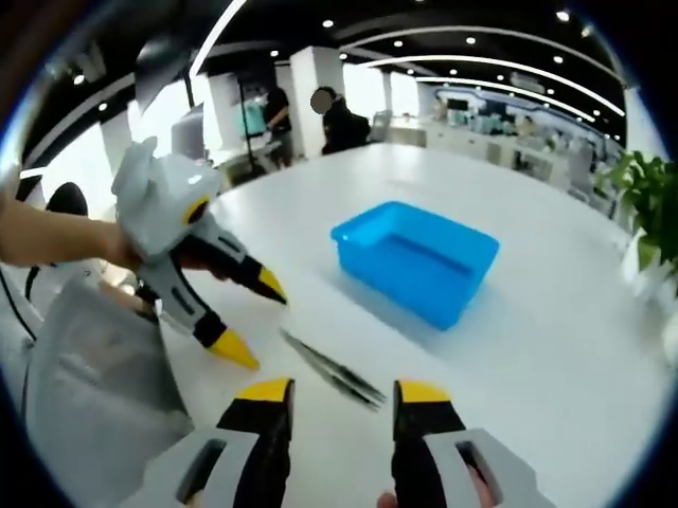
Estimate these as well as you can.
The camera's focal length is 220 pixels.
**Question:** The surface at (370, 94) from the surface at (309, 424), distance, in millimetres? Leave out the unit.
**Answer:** 5275

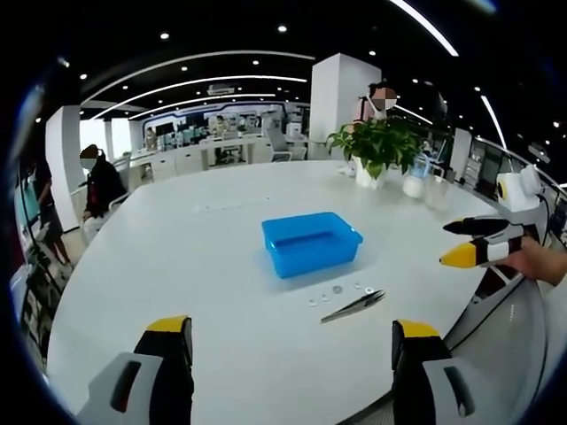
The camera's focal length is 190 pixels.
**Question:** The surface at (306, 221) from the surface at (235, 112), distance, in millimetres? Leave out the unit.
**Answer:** 4887

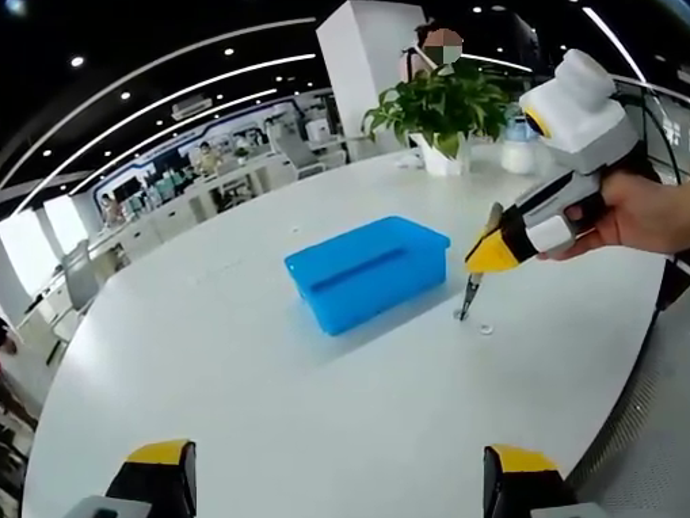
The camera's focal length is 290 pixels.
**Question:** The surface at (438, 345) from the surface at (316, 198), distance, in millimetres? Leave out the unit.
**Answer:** 625

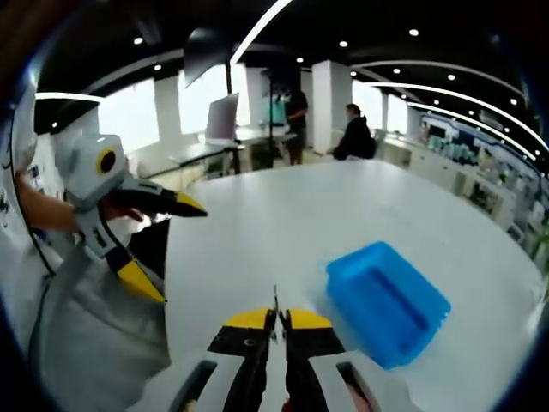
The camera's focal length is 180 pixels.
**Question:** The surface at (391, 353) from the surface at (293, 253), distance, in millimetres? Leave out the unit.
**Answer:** 236

